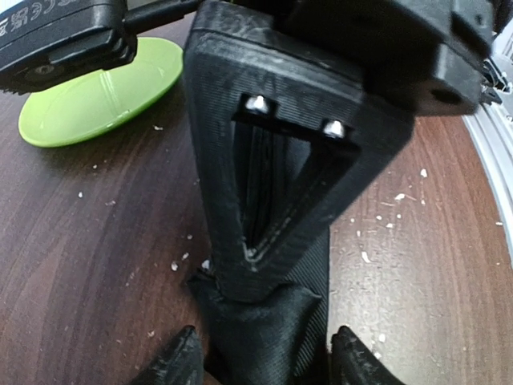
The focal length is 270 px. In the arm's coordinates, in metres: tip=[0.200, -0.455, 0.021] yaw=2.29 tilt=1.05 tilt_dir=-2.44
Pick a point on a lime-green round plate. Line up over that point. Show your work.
Lime-green round plate: pixel (75, 111)
Going straight down, the gripper lands at: (266, 340)
Gap right in the image ≈ -0.156 m
Gap up in the image ≈ 0.150 m
Image right, in the arm's axes = (cos(yaw), sin(yaw)) = (cos(2.29), sin(2.29)) = (-0.659, 0.752)
Image up, in the arm's axes = (-sin(yaw), cos(yaw)) = (-0.752, -0.659)
Move = gap right × image right + gap up × image up = -0.156 × (-0.659, 0.752) + 0.150 × (-0.752, -0.659) = (-0.010, -0.216) m
Target = tip + move = (0.200, -0.455) + (-0.010, -0.216) = (0.190, -0.671) m
Distance to move = √((-0.010)² + (-0.216)²) = 0.216 m
Lined up before the move (within 0.02 m)? 0.216 ≥ 0.02, so no
